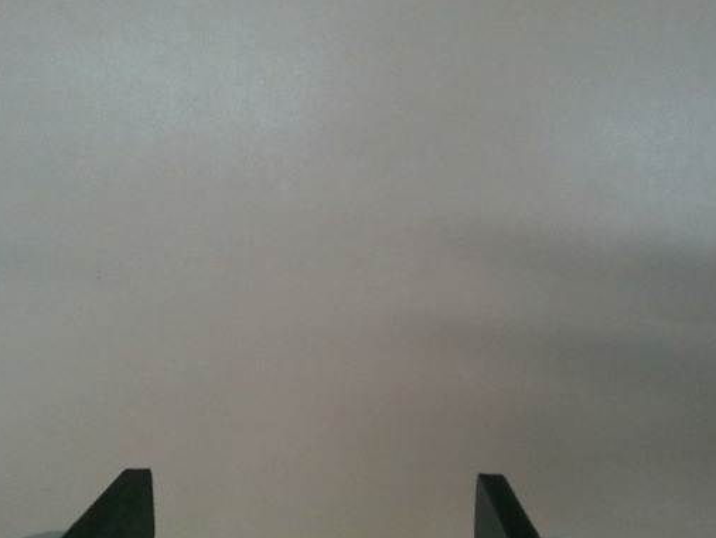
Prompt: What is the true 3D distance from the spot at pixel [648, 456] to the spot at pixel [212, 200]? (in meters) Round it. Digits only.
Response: 0.55

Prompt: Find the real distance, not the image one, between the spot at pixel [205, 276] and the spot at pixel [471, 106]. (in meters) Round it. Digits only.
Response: 0.32

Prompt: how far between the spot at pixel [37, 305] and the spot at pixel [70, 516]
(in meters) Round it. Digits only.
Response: 0.27

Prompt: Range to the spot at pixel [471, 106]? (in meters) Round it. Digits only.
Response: 0.54

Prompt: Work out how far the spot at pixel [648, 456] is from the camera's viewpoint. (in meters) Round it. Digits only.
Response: 0.60

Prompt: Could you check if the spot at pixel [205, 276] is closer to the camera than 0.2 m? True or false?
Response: false

